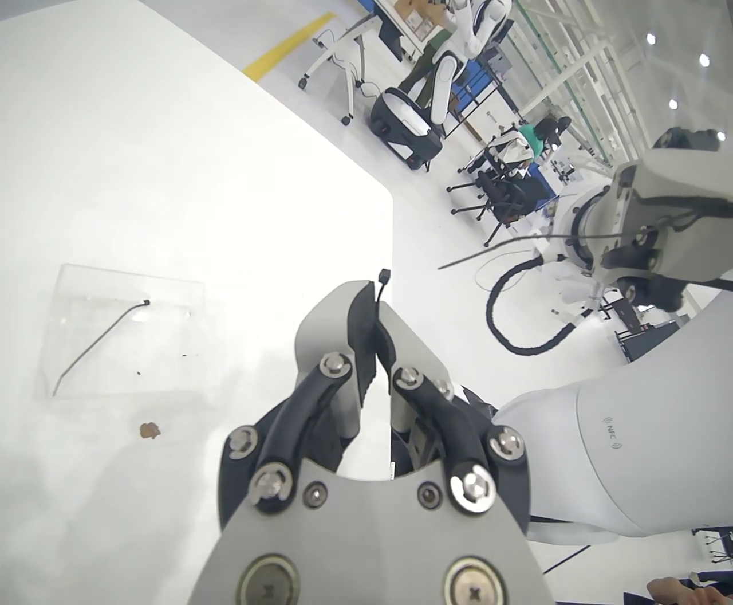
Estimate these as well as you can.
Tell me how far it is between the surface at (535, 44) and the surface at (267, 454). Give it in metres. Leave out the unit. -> 6.615
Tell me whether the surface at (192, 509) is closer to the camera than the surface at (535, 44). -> yep
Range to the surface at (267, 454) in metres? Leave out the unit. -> 0.064
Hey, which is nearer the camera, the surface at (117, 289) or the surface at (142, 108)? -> surface at (117, 289)
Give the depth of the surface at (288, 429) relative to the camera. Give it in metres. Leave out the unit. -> 0.069
